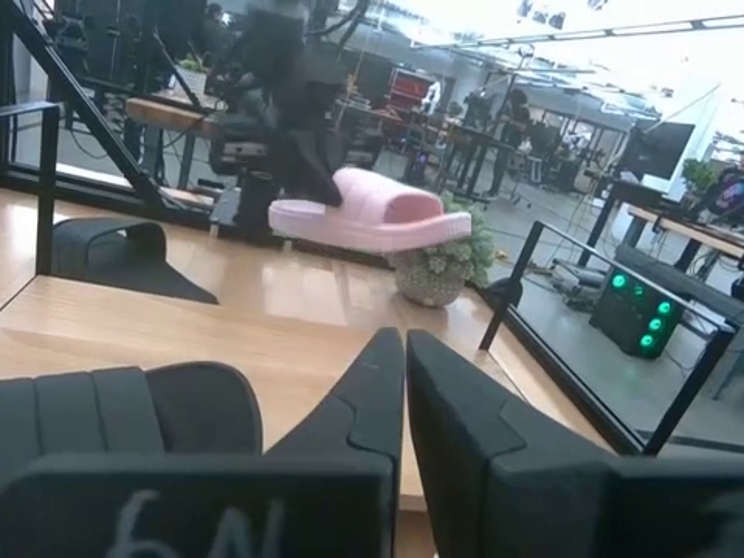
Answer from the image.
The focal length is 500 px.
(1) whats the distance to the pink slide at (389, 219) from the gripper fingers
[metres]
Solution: 0.340
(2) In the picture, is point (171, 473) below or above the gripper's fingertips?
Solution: below
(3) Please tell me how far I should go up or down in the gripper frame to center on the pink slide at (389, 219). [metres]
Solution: 0.052 down
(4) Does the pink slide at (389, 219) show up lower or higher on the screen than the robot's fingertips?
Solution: higher
